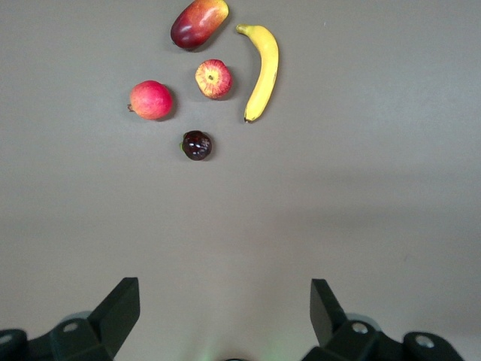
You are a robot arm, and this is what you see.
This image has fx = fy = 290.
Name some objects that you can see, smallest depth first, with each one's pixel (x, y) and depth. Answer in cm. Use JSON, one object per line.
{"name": "red mango", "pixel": [195, 25], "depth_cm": 53.9}
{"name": "red apple", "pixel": [213, 78], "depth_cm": 54.5}
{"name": "red apple", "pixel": [152, 100], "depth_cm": 55.1}
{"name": "yellow banana", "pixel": [264, 42], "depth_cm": 55.5}

